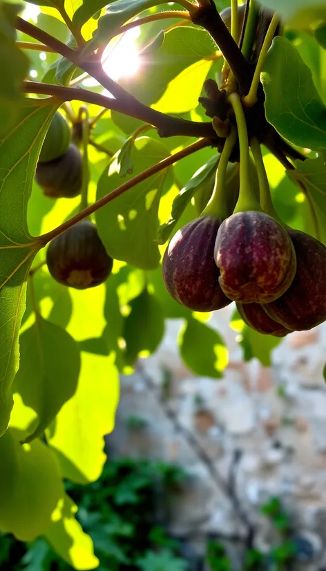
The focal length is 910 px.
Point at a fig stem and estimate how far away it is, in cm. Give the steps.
Pixel: (121, 190)
Opposite edges: (35, 242), (208, 139)
Size in pixels = √((208 - 35)² + (242 - 139)²) = 201 px
Real size ≈ 12.1 cm
Depth = focal length × real size / size in pixels = 910 × 12.1 / 201 = 54.8 cm
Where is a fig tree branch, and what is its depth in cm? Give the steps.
Pixel: (118, 91)
Opposite edges: (16, 25), (215, 137)
Size in pixels = √((215 - 16)² + (137 - 25)²) = 228 px
Real size ≈ 13.0 cm
Depth = focal length × real size / size in pixels = 910 × 13.0 / 228 = 51.9 cm
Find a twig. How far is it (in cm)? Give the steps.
Pixel: (119, 106)
Opposite edges: (24, 81), (215, 135)
Size in pixels = √((215 - 24)² + (135 - 81)²) = 198 px
Real size ≈ 11.4 cm
Depth = focal length × real size / size in pixels = 910 × 11.4 / 198 = 52.4 cm
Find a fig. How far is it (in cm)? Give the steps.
Pixel: (194, 266)
Opposite edges: (193, 220), (196, 310)
Size in pixels = √((196 - 193)² + (310 - 220)²) = 90 px
Real size ≈ 4.9 cm
Depth = focal length × real size / size in pixels = 910 × 4.9 / 90 = 49.5 cm
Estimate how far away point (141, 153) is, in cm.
65.2
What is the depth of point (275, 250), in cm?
46.6
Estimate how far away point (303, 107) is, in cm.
50.0
